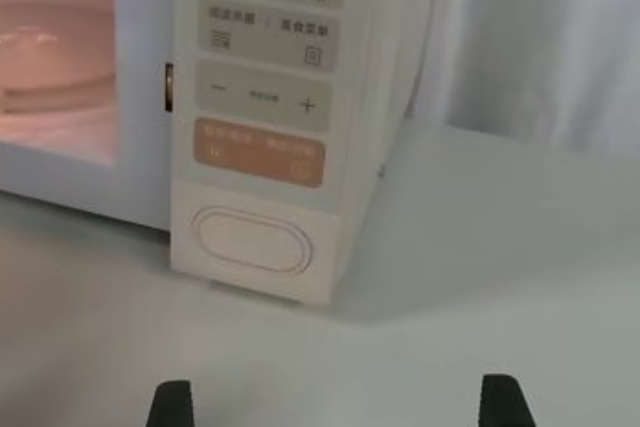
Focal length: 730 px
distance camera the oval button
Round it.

34 cm

